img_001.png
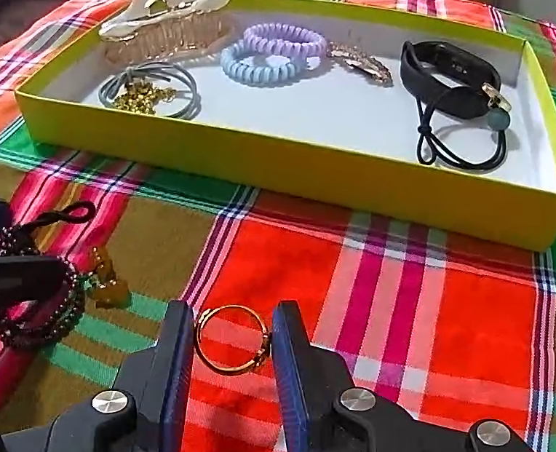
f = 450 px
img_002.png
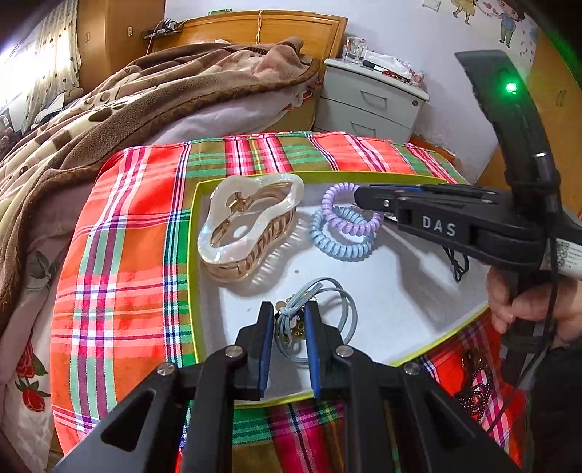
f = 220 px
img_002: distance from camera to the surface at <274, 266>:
0.156 m
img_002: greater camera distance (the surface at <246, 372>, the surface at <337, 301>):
The surface at <337, 301>
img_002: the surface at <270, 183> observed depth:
0.158 m
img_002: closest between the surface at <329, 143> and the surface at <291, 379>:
The surface at <291, 379>
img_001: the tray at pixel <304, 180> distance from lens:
0.185 m
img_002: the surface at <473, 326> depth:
0.143 m
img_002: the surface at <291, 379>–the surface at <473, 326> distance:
0.170 m
